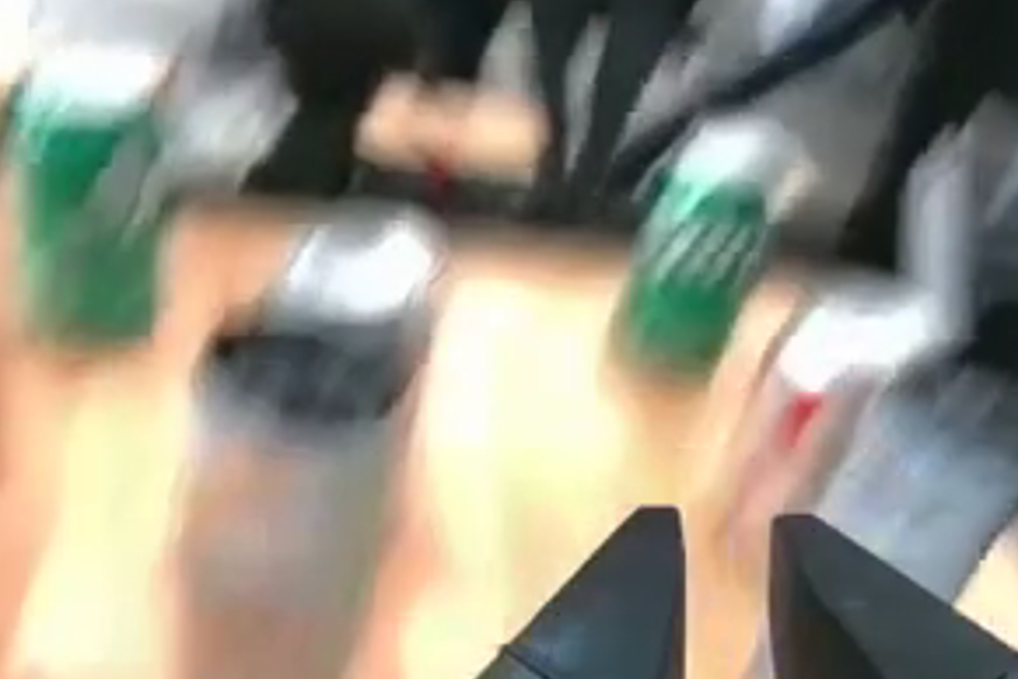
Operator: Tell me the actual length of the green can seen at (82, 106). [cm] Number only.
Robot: 12.9
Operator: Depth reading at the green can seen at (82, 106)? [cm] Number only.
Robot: 44.6
